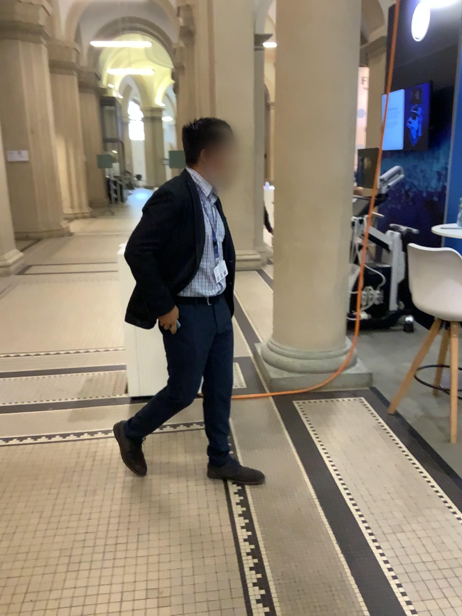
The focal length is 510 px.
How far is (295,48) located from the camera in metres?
3.08

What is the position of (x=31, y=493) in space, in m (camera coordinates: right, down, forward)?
(-0.97, 0.91, 2.50)

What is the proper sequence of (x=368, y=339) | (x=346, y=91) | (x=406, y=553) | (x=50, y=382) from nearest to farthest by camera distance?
(x=406, y=553), (x=346, y=91), (x=50, y=382), (x=368, y=339)

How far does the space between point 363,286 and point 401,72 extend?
6.49ft

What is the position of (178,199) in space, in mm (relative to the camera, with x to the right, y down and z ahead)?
(-221, -436, 2111)

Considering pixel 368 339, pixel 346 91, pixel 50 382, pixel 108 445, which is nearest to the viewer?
pixel 108 445

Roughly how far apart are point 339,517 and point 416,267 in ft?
4.67

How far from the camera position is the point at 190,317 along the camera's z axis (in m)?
2.29

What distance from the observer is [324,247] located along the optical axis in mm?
3395

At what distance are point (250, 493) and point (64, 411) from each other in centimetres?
147

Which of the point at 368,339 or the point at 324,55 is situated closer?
the point at 324,55

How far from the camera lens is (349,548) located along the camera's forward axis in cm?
209

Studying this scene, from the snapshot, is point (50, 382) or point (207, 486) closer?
point (207, 486)

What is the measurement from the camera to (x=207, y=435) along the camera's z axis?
8.38ft

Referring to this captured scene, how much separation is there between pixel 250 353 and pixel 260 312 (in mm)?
1019

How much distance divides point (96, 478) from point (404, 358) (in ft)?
8.34

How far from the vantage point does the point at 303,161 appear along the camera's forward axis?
324 cm

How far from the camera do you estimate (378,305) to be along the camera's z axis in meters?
4.72

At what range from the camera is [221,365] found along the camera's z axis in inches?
96.7

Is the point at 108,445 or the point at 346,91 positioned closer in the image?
the point at 108,445

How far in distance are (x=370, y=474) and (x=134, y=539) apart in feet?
3.88

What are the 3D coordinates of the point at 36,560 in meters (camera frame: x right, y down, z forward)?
(-0.79, 1.02, 2.07)

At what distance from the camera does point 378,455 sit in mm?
2742
